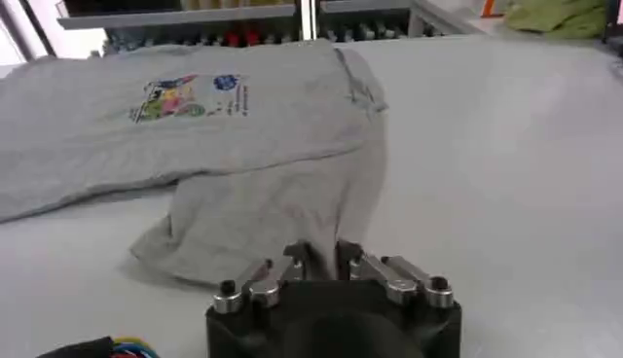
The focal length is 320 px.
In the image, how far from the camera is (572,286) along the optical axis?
204mm

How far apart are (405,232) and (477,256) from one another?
0.165ft

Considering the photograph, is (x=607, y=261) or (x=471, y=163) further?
(x=471, y=163)

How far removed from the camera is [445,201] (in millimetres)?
261

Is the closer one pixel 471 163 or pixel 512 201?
pixel 512 201

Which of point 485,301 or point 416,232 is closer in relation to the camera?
point 485,301

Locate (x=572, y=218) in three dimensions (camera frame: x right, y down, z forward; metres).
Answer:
(0.198, 0.025, 0.245)

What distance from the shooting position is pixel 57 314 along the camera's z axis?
208mm

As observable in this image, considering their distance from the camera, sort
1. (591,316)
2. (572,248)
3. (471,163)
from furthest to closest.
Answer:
1. (471,163)
2. (572,248)
3. (591,316)

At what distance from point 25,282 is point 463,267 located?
30.6 centimetres

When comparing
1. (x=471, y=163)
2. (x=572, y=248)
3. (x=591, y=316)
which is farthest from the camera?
(x=471, y=163)

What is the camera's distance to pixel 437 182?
279 millimetres

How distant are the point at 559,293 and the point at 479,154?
0.143 m

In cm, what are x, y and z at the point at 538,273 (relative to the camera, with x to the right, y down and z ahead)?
(14.6, 5.8, 20.9)

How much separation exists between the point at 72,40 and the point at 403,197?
1.551m

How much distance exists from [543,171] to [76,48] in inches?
63.95

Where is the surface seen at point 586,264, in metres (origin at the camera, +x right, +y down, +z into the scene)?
(0.184, 0.053, 0.216)

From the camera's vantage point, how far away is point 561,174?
27.9 cm

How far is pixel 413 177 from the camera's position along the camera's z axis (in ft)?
0.937

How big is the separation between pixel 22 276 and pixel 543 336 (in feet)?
1.136

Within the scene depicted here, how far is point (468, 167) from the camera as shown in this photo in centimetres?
29.1

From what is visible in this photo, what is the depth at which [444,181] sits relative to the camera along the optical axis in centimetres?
27.9

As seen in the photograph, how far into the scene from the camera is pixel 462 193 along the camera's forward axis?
0.267 m
